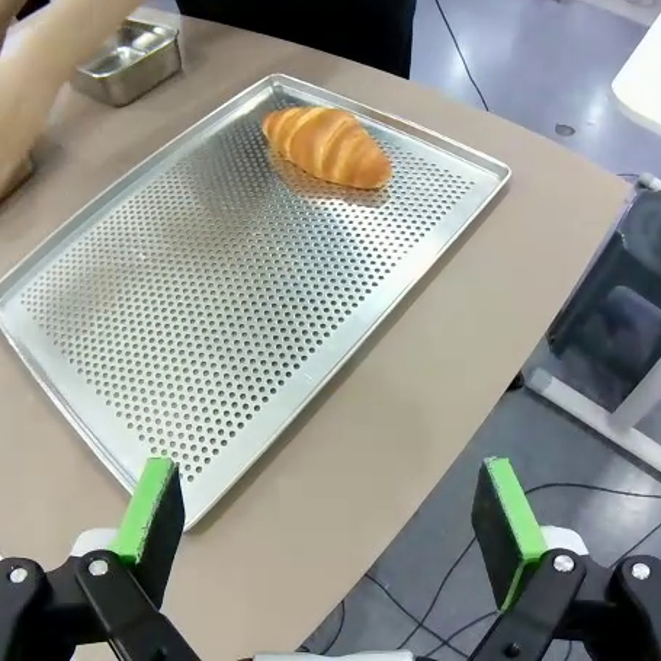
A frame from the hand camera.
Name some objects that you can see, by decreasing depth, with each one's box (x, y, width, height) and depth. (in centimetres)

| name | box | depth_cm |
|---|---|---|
| rectangular metal container | [71, 19, 111, 87] | 66.0 |
| croissant | [261, 106, 131, 83] | 43.8 |

